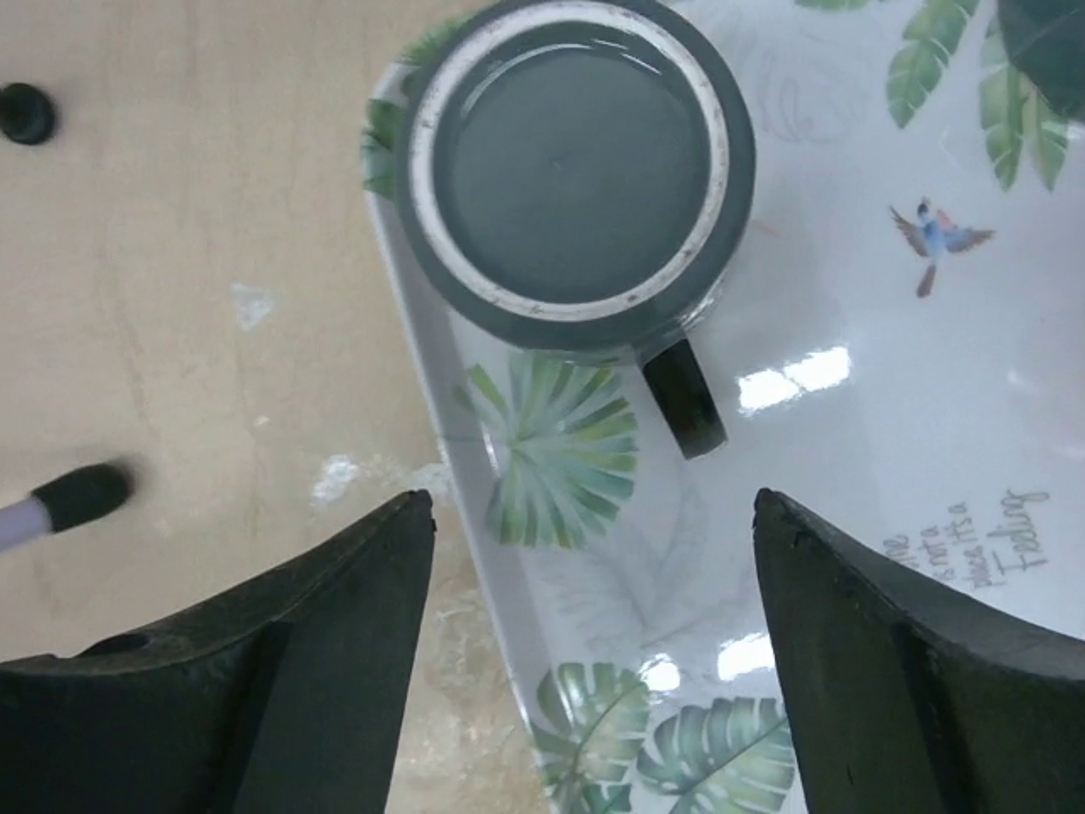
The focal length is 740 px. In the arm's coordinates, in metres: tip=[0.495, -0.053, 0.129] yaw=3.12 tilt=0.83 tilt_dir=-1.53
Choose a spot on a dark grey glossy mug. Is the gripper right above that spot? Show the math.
Dark grey glossy mug: pixel (577, 160)
Spot straight below the gripper: (612, 496)
Gap right in the image ≈ -0.004 m
Gap up in the image ≈ 0.083 m
Image right, in the arm's axes = (cos(yaw), sin(yaw)) = (cos(3.12), sin(3.12)) = (-1.000, 0.022)
Image up, in the arm's axes = (-sin(yaw), cos(yaw)) = (-0.022, -1.000)
Move = gap right × image right + gap up × image up = -0.004 × (-1.000, 0.022) + 0.083 × (-0.022, -1.000) = (0.002, -0.083) m
Target = tip + move = (0.495, -0.053) + (0.002, -0.083) = (0.497, -0.136) m
Length of the move = √(0.002² + (-0.083)²) = 0.083 m
Lined up (within 0.02 m)? 0.083 ≥ 0.02, so no
